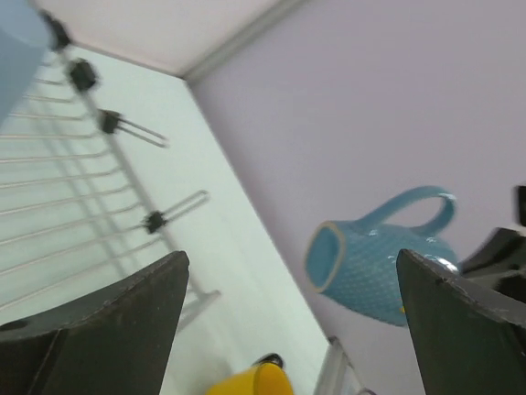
How far must you still advance to be level with the rack @ (82, 225) (cm)? Digits only.
16.4
Should the jaws be shifted right to match up with the pale blue cup @ (350, 257)?
yes
What's the remaining forward stroke to the pale blue cup @ (350, 257) (cm)? Digits only.
5.2
The rack @ (82, 225), left of the hand or right of it?
left
